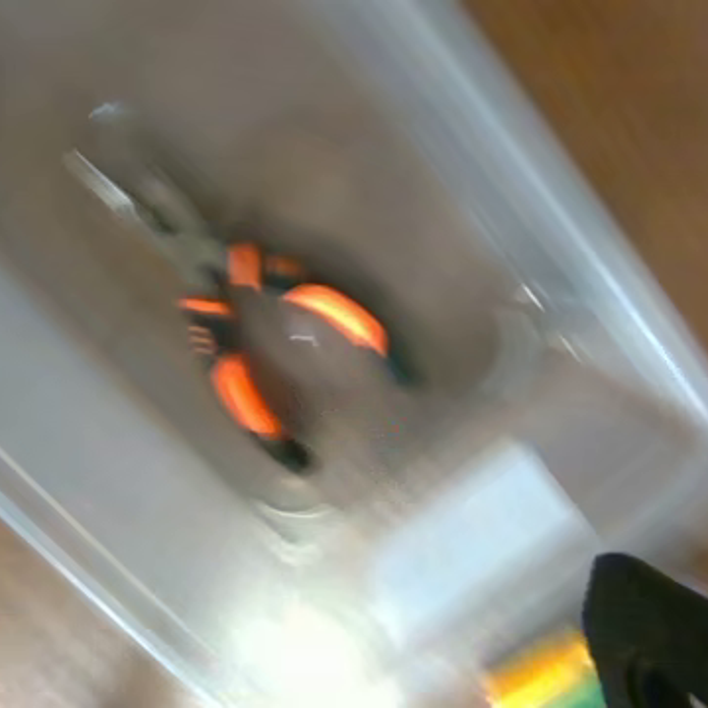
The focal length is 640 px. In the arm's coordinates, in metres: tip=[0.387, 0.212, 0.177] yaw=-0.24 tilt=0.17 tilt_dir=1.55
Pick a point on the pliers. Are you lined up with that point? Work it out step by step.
Pliers: pixel (227, 268)
Where the gripper would land: (294, 318)
Gap right in the image ≈ -0.029 m
Gap up in the image ≈ 0.022 m
Image right, in the arm's axes = (cos(yaw), sin(yaw)) = (cos(-0.24), sin(-0.24)) = (0.971, -0.238)
Image up, in the arm's axes = (-sin(yaw), cos(yaw)) = (0.238, 0.971)
Move = gap right * image right + gap up * image up = -0.029 * (0.971, -0.238) + 0.022 * (0.238, 0.971) = (-0.023, 0.028) m
Goal = tip + move = (0.387, 0.212) + (-0.023, 0.028) = (0.364, 0.240) m
Length of the move = sqrt((-0.023)^2 + 0.028^2) = 0.036 m
Lined up (within 0.02 m)? 0.036 >= 0.02, so no
